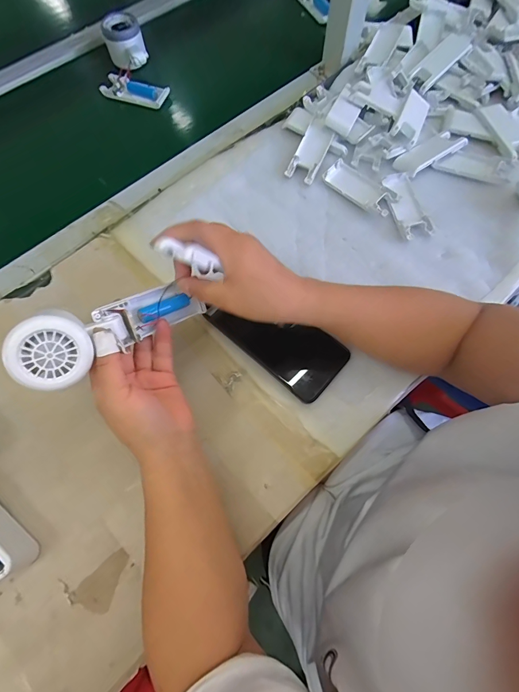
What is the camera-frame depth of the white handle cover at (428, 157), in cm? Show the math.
Opposite edges: (401, 172), (460, 137)
Physical size parallel to the image plane ~ 9.6 cm
Size in pixels = sqrt((460 - 401)**2 + (172 - 137)**2) = 69 px
Focal length ~ 340 px
Depth = focal length * physical size / size in pixels = 340 * 9.6 / 69 = 47.3 cm
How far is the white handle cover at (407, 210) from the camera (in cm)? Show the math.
Opposite edges: (398, 173), (429, 234)
Physical size parallel to the image plane ~ 9.0 cm
Size in pixels = sqrt((429 - 398)**2 + (234 - 173)**2) = 68 px
Depth = focal length * physical size / size in pixels = 340 * 9.0 / 68 = 45.0 cm
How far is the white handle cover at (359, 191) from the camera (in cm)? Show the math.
Opposite edges: (326, 171), (388, 211)
Physical size parallel to the image plane ~ 10.0 cm
Size in pixels = sqrt((388 - 326)**2 + (211 - 171)**2) = 74 px
Depth = focal length * physical size / size in pixels = 340 * 10.0 / 74 = 45.9 cm
